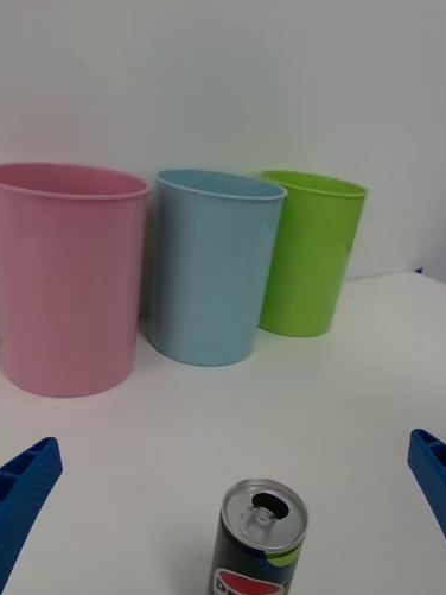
Depth of the spot at column 259, row 185 from the viewer? Tell me briefly. Estimated at 63.3 centimetres.
What depth would a depth sensor at the camera report for the spot at column 336, row 383? Tell me briefly. 59.9 centimetres, roughly.
Give me the depth of the spot at column 129, row 436. Tell me briefly. The depth is 46.4 centimetres.
farther from camera: the spot at column 376, row 324 or the spot at column 161, row 450? Tell me briefly. That's the spot at column 376, row 324.
what is distance of the spot at column 64, row 419 to the camera
Tell me briefly. Somewhere near 47.6 centimetres.
Find the depth of the spot at column 275, row 473. Tell me briefly. 43.7 centimetres or so.
